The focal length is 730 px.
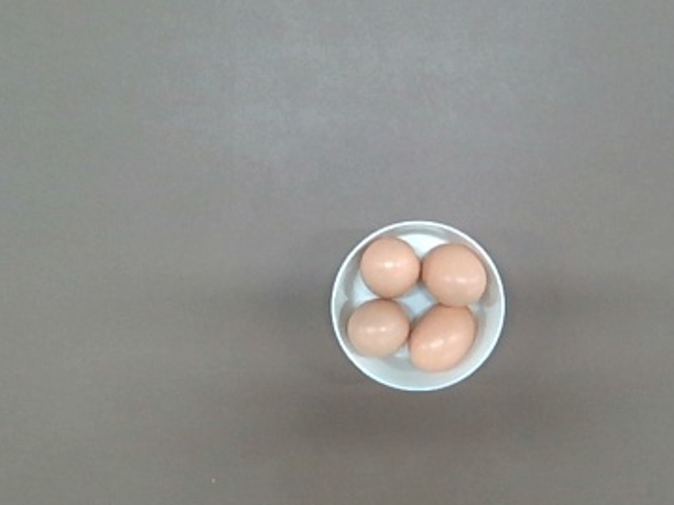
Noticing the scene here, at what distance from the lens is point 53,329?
0.567 metres

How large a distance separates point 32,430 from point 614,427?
0.453 meters

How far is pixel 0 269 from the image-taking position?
0.564m

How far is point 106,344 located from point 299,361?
14.9 centimetres

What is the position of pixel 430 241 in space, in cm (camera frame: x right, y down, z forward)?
(6.8, -0.8, 52.4)

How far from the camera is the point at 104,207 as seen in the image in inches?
21.79

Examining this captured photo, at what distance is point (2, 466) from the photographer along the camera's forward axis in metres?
0.583

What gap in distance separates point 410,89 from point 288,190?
0.116 m

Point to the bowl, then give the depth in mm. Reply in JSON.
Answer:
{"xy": [419, 306], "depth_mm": 526}

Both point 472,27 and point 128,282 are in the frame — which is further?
point 128,282

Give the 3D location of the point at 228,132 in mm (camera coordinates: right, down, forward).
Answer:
(-79, -88, 541)

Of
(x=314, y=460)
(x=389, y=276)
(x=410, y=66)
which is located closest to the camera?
(x=389, y=276)

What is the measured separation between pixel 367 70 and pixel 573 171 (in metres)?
0.169

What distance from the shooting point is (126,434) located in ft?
1.881

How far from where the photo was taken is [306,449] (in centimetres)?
56.6

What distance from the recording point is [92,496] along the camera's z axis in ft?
1.907

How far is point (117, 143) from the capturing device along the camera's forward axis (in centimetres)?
54.7

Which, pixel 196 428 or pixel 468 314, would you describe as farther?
pixel 196 428
